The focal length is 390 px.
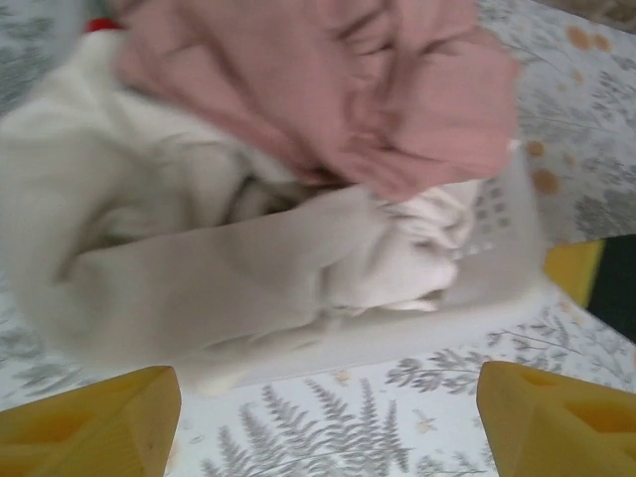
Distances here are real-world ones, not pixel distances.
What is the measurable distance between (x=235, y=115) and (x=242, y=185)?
0.033 metres

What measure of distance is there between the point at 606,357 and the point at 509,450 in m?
0.367

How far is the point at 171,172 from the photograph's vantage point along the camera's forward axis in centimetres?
17.3

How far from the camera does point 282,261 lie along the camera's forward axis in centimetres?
16.1

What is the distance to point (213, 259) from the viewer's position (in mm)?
159

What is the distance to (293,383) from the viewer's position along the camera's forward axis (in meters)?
0.271

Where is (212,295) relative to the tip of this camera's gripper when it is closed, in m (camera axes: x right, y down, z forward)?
(-0.047, -0.011, 0.065)

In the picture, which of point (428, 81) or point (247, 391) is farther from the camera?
point (247, 391)

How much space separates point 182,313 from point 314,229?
6.4 centimetres

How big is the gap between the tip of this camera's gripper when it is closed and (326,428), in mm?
201

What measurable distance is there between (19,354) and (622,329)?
0.324 m

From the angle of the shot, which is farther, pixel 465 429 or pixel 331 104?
pixel 465 429

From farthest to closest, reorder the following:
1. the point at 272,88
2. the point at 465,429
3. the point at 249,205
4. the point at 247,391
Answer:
1. the point at 465,429
2. the point at 247,391
3. the point at 249,205
4. the point at 272,88

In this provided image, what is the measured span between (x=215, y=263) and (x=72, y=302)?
0.200 ft

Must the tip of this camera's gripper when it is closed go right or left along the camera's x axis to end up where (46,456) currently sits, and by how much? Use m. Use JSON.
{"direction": "left", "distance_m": 0.043}

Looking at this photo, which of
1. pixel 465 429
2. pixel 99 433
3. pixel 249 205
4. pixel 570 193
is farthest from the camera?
pixel 570 193

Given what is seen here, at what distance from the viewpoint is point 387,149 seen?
18.9cm

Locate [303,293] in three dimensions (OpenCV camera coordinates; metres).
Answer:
(-0.007, 0.023, 0.163)

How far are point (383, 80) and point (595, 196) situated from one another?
0.369 m

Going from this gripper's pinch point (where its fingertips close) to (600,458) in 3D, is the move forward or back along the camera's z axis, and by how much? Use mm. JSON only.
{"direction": "back", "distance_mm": 40}

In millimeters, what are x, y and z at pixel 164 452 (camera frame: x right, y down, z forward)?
(-35, 48, 87)

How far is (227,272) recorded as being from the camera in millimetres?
159

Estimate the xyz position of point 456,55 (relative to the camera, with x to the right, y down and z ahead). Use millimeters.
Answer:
(66, -90, 188)

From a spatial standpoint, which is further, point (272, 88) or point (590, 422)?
point (272, 88)

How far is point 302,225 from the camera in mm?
162

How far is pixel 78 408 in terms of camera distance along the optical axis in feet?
0.234

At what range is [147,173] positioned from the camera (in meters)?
0.175
